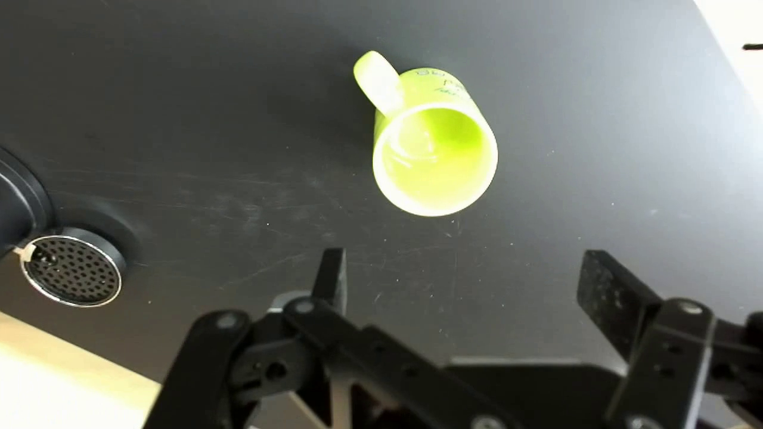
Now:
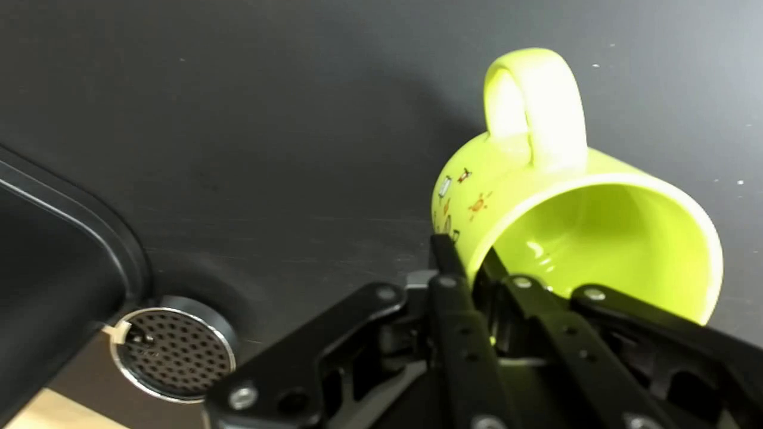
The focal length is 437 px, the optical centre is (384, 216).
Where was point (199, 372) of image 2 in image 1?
[94, 284]
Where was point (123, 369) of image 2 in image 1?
[30, 280]
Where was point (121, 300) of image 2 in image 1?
[28, 229]
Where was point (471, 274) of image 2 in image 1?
moved
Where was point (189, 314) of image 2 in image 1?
[85, 242]
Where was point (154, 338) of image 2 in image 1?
[56, 258]
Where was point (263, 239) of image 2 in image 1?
[143, 189]
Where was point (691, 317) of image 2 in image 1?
moved
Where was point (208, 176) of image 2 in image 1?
[97, 139]
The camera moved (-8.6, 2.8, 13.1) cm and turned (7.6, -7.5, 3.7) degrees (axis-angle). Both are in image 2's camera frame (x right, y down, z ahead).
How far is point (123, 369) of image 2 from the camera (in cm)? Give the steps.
Match in image 1: (30, 280)
Lens distortion: small
Corrected for the turn = (30, 280) rotated by (-7.6, 7.5, -3.7) degrees = (114, 352)
Disparity in y = 352 − 369 = -17 px
Pixels from centre = 352 − 216 = 136 px
Depth = (focal length × move down − pixels from centre × move ahead) / disparity = (437 × 2.8 − 136 × 13.1) / (-17) = (1223.6 − 1781.6) / (-17) = -558 / (-17) = 32.8 cm
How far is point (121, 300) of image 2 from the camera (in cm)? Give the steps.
Match in image 1: (28, 229)
Lens distortion: small
Corrected for the turn = (28, 229) rotated by (-7.6, 7.5, -3.7) degrees = (113, 303)
Disparity in x = 113 − 121 = -8 px, too small to triangulate
Estimated depth ≈ 31.5 cm
